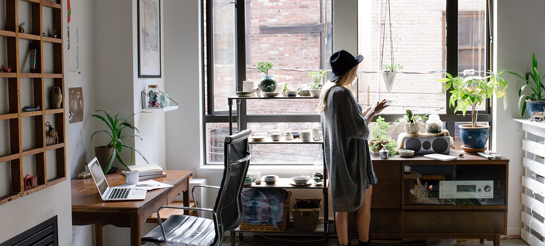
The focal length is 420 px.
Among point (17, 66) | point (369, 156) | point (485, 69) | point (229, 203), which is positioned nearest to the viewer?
point (17, 66)

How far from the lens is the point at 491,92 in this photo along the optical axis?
335 centimetres

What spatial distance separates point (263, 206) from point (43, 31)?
7.28 ft

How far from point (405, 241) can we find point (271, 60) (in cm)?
200

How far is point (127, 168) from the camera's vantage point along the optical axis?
3.03 m

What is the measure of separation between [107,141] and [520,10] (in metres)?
3.57

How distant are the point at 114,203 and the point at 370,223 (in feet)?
6.52

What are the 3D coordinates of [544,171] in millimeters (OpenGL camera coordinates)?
(2085, -371, -3225)

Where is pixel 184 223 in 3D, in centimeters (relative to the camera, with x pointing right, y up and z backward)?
(-57, -64, -269)

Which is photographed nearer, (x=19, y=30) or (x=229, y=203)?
(x=19, y=30)

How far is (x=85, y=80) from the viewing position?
3078 mm

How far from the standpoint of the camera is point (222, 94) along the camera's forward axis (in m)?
3.99

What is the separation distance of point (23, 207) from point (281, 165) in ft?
8.21

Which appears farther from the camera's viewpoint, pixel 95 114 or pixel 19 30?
pixel 95 114

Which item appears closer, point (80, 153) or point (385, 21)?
point (80, 153)

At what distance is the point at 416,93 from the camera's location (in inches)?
151

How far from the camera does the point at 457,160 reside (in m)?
3.27

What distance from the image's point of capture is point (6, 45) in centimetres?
163

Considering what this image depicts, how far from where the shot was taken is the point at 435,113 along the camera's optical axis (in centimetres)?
364

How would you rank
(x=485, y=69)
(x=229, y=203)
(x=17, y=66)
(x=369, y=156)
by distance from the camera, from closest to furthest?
(x=17, y=66) → (x=229, y=203) → (x=369, y=156) → (x=485, y=69)

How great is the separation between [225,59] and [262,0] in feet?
2.12

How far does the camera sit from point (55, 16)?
1.91 m

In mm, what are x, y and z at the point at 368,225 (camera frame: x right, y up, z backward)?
(735, -788, -3219)
